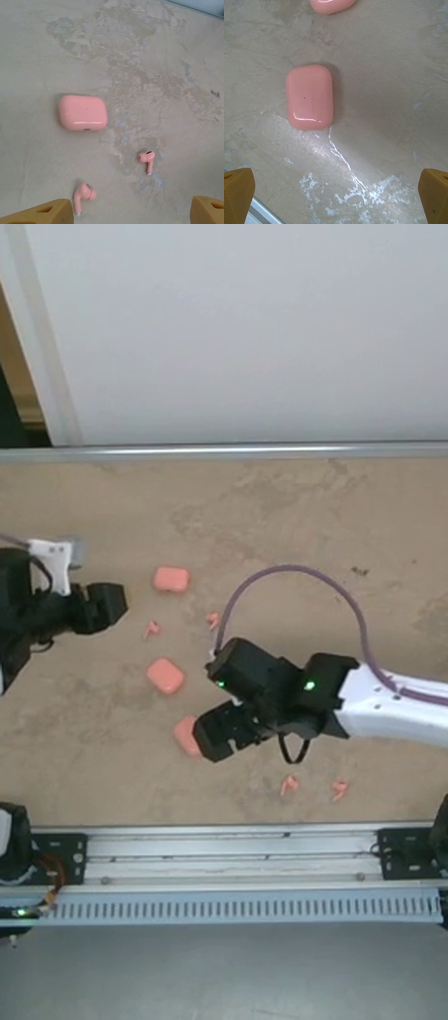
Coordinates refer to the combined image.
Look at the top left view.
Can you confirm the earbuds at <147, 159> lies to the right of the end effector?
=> Yes
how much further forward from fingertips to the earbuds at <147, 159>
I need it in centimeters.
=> 17.0 centimeters along the approach axis.
